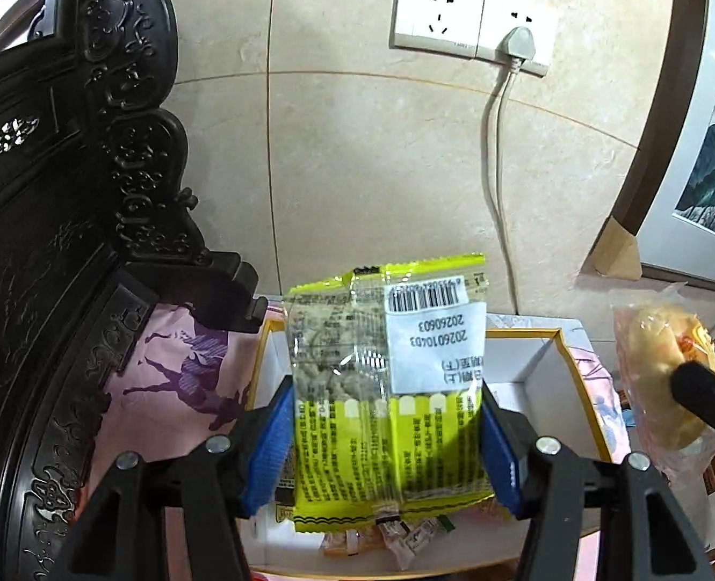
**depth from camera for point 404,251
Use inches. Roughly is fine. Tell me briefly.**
Its depth is about 18 inches.

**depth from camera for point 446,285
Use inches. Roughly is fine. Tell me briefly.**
Its depth is about 4 inches.

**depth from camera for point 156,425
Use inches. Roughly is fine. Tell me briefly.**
Its depth is about 13 inches.

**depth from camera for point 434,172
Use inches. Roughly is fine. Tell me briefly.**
Its depth is about 14 inches.

